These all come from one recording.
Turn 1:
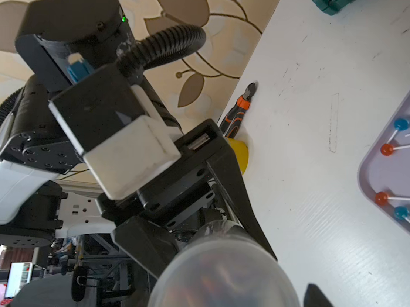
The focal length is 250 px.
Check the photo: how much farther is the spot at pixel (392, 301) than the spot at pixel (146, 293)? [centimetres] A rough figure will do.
18 centimeters
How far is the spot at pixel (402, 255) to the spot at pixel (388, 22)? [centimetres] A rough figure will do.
28 centimeters
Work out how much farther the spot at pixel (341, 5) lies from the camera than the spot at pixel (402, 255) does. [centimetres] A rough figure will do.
12 centimeters
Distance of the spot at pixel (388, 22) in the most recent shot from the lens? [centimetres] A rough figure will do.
33 centimeters
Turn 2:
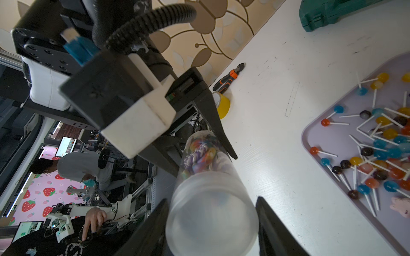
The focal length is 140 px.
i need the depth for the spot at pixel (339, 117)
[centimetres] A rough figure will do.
27 centimeters
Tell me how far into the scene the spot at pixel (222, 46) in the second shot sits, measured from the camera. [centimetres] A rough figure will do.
62 centimeters
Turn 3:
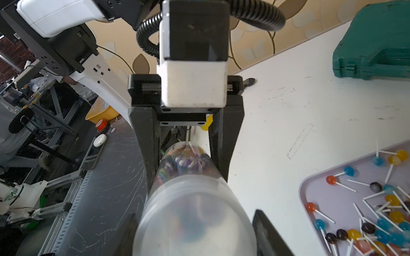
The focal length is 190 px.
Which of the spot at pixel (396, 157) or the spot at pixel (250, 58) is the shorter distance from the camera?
the spot at pixel (396, 157)
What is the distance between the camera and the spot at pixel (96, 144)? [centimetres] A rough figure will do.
85 centimeters
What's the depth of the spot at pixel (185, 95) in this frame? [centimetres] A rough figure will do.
8 centimeters
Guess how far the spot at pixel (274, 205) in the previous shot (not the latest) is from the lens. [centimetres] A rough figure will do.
32 centimeters
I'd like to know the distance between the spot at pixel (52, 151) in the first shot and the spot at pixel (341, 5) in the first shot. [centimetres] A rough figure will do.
44 centimeters
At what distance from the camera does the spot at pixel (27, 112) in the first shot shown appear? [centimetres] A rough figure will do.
23 centimeters
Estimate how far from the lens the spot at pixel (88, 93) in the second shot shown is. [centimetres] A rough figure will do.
7 centimeters
